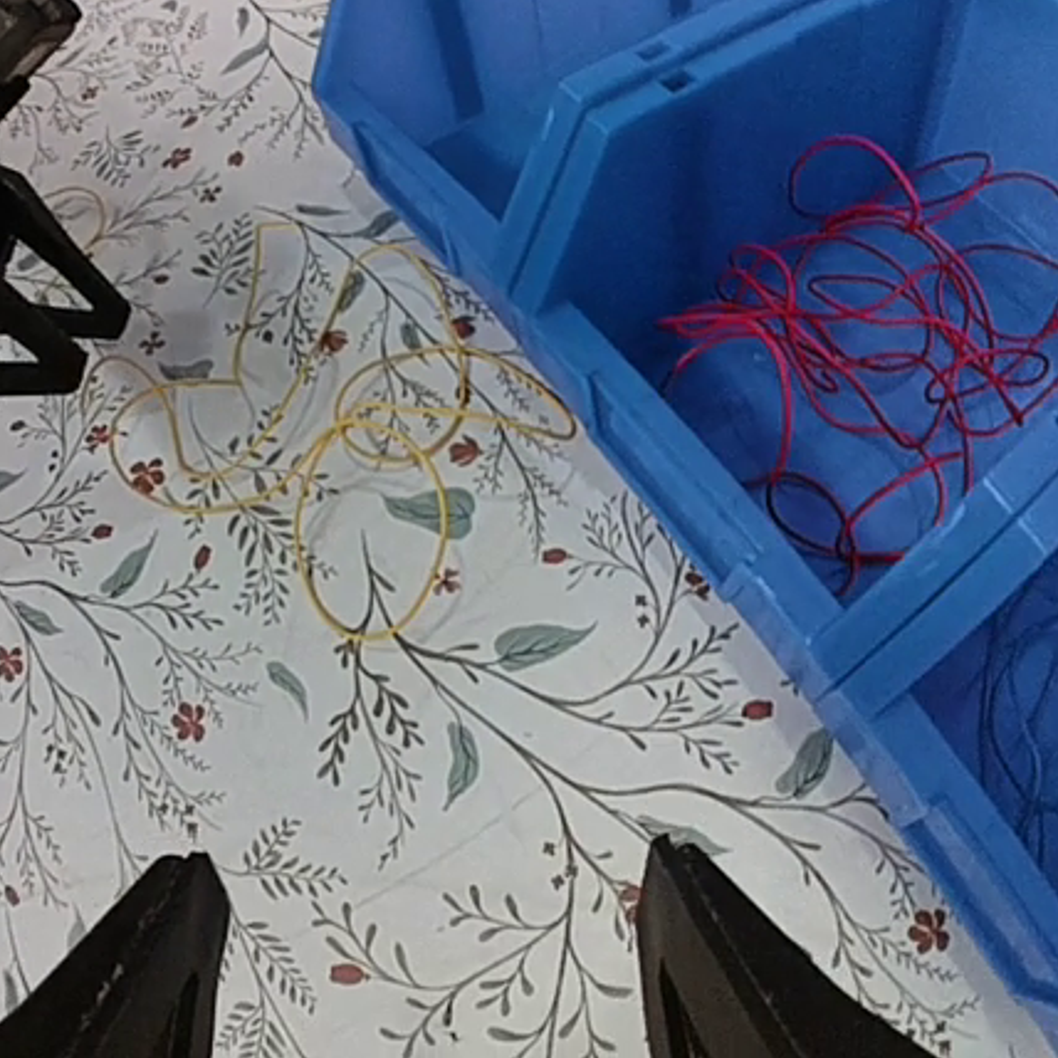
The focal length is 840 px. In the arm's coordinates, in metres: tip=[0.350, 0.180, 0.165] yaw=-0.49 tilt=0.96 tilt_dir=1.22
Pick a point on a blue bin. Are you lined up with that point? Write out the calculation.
Blue bin: pixel (957, 53)
Spot straight below the gripper: (530, 888)
Gap right in the image ≈ 0.209 m
Gap up in the image ≈ 0.267 m
Image right, in the arm's axes = (cos(yaw), sin(yaw)) = (cos(-0.49), sin(-0.49)) = (0.882, -0.471)
Image up, in the arm's axes = (-sin(yaw), cos(yaw)) = (0.471, 0.882)
Move = gap right · image right + gap up · image up = 0.209 · (0.882, -0.471) + 0.267 · (0.471, 0.882) = (0.310, 0.137) m
Target = tip + move = (0.350, 0.180) + (0.310, 0.137) = (0.660, 0.317) m
Distance to move = √(0.310² + 0.137²) = 0.339 m
Lined up (within 0.02 m)? 0.339 ≥ 0.02, so no
